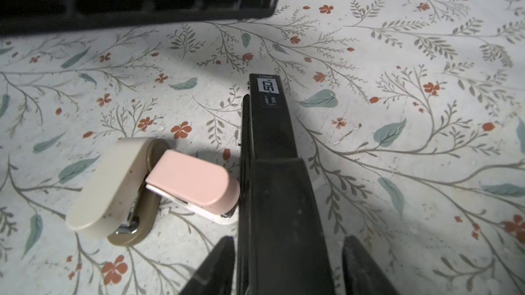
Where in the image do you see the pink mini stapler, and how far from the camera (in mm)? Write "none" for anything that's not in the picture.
x=193, y=182, 126 millimeters
